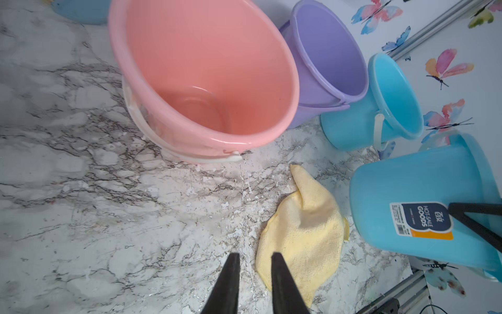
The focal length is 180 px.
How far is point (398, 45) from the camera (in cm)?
65.8
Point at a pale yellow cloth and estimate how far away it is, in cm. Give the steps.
Location: (301, 231)
Edges: (268, 221), (340, 252)
Span in pixels = √((340 − 268)² + (252 − 221)²) = 78 px
Actual span ≈ 14.9 cm
Distance = focal length × actual span ÷ span in pixels = 180 × 14.9 ÷ 78 = 34.4 cm
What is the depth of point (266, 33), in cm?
25.9
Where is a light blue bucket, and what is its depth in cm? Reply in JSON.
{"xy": [421, 184], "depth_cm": 25.8}
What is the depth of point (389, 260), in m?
0.526
